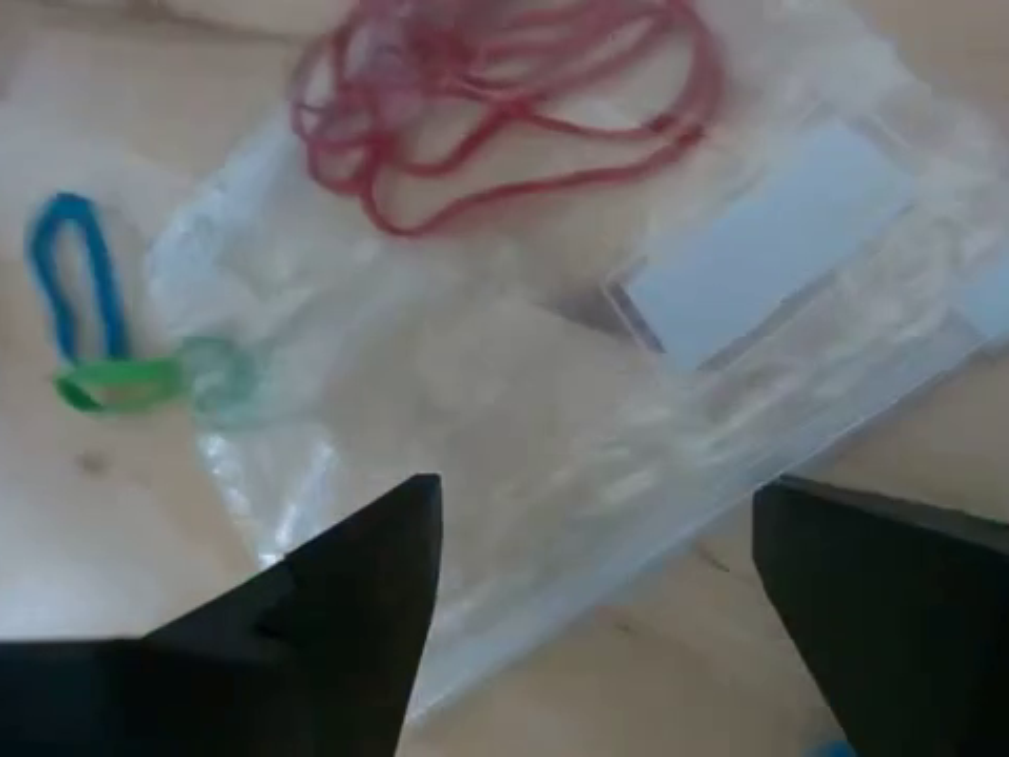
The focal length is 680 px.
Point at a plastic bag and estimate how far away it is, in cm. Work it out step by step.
Position in the image: (534, 356)
Edge pixels: (226, 495), (899, 65)
Size in pixels = sqrt((899 - 226)**2 + (495 - 65)**2) = 799 px
Physical size ~ 17.2 cm
Distance = focal length * physical size / size in pixels = 680 * 17.2 / 799 = 14.6 cm
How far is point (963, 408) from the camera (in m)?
0.099
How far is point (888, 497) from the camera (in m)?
0.093
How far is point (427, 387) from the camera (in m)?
0.148
